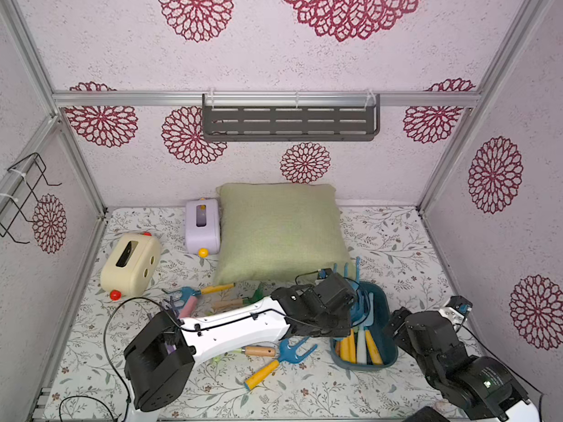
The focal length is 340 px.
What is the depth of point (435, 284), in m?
1.037
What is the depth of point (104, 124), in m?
1.023
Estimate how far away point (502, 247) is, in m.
0.904
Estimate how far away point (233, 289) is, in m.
1.025
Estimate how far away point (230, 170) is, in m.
1.168
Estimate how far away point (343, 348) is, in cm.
86.9
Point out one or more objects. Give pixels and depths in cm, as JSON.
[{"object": "lilac tissue box", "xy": [203, 214], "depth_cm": 108.5}, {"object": "cream tissue box", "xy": [131, 266], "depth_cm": 95.9}]
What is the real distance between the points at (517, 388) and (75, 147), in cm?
118.7
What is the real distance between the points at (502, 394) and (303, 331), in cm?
29.1
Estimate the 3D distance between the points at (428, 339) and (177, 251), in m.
0.786
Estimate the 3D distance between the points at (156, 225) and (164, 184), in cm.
14.8
